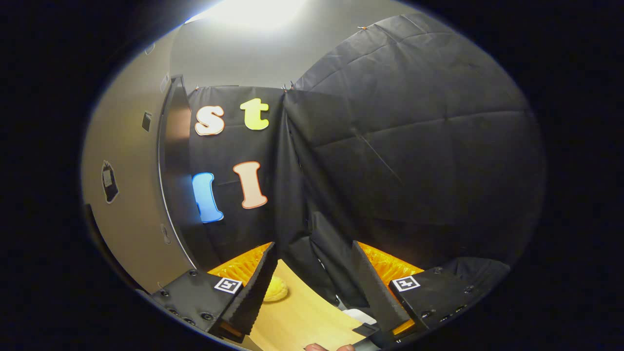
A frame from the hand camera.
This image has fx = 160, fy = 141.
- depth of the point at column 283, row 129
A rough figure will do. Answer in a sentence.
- Looking through the camera, the point at column 283, row 129 is about 42 inches away.
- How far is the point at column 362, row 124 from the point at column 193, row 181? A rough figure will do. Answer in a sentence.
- distance from the point at column 362, row 124 to the point at column 193, row 181 is roughly 35 inches
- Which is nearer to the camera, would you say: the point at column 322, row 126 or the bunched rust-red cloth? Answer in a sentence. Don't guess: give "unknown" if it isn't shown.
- unknown
